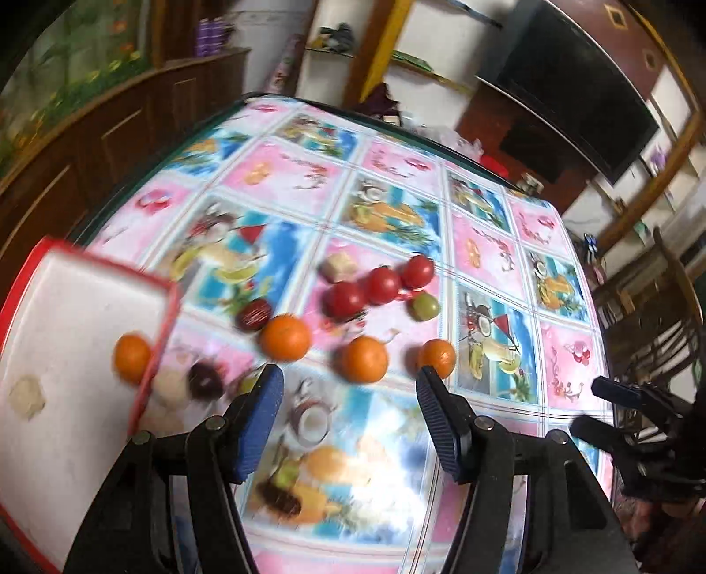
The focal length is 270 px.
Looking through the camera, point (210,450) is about 61 mm away.
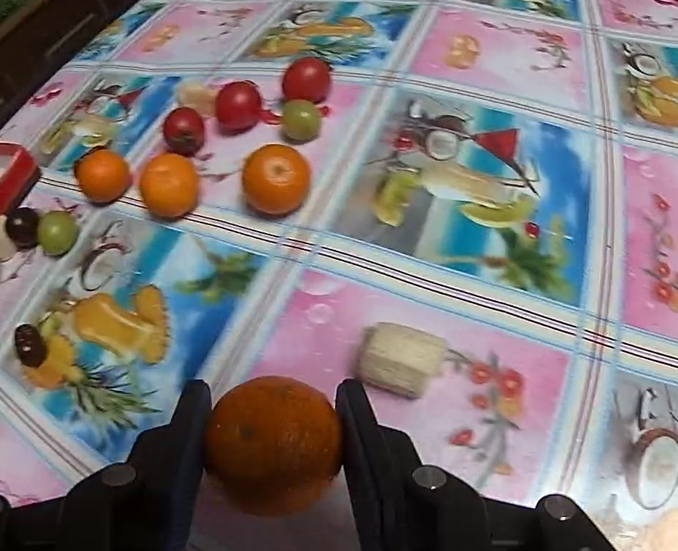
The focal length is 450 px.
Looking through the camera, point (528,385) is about 160 mm away.
